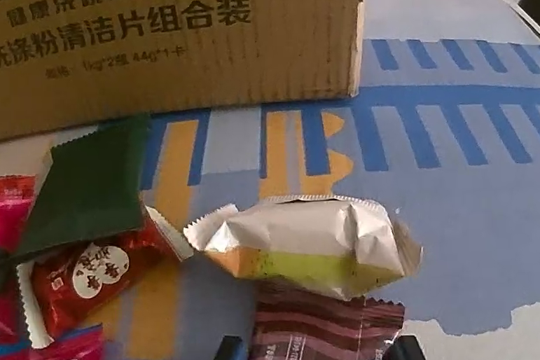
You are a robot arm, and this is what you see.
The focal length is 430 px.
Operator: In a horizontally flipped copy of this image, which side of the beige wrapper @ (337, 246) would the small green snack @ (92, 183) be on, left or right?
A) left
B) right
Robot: B)
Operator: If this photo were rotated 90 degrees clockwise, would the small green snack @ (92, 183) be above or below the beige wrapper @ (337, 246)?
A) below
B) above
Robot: B)
